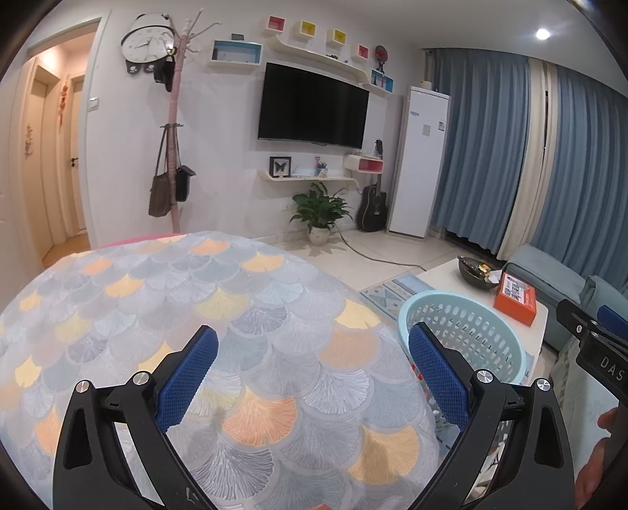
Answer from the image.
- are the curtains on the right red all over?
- no, blue with a cream section
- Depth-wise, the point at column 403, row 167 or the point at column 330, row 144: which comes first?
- The point at column 330, row 144
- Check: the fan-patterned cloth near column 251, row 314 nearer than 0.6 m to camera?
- Yes
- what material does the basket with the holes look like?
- It looks like plastic.
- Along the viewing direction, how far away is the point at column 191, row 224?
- 1.62 m
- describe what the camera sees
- A wide-angle view of a living room with a patterned cloth and a basket near the gripper, a wall-mounted TV, small shelves, a potted plant, a guitar and long curtains.
